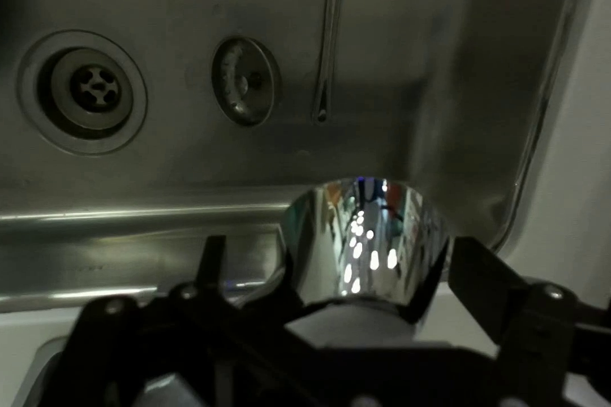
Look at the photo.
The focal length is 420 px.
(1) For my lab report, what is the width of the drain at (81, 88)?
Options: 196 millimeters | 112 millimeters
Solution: 112 millimeters
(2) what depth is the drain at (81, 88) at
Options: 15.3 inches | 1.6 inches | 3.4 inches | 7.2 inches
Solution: 15.3 inches
